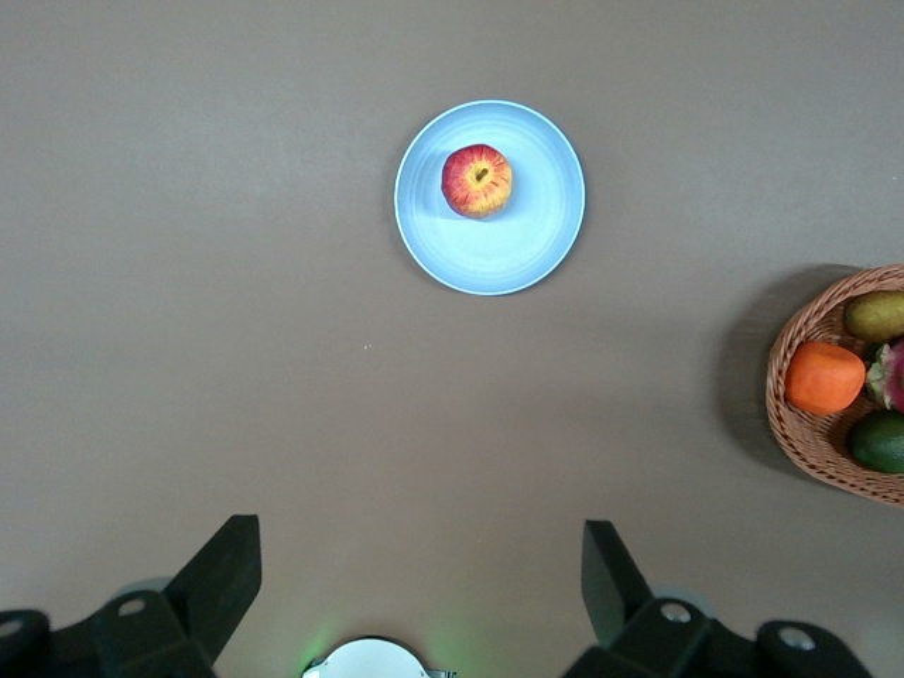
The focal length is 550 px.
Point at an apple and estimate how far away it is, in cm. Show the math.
Pixel: (475, 170)
Edge pixels: (476, 144), (476, 218)
Size in pixels = 218 - 144 = 74 px
Actual size: about 6.9 cm
Depth = focal length * actual size / size in pixels = 550 * 6.9 / 74 = 51.3 cm
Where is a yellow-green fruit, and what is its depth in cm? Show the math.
Pixel: (873, 317)
Edge pixels: (874, 293), (874, 341)
Size in pixels = 341 - 293 = 48 px
Actual size: about 5.1 cm
Depth = focal length * actual size / size in pixels = 550 * 5.1 / 48 = 58.4 cm
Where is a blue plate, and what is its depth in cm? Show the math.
Pixel: (503, 253)
Edge pixels: (490, 100), (490, 294)
Size in pixels = 294 - 100 = 194 px
Actual size: about 19.8 cm
Depth = focal length * actual size / size in pixels = 550 * 19.8 / 194 = 56.1 cm
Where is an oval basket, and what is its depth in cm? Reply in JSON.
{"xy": [811, 438], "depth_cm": 61.5}
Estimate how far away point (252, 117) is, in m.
0.58
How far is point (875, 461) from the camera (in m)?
0.59
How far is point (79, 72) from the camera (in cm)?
57.6
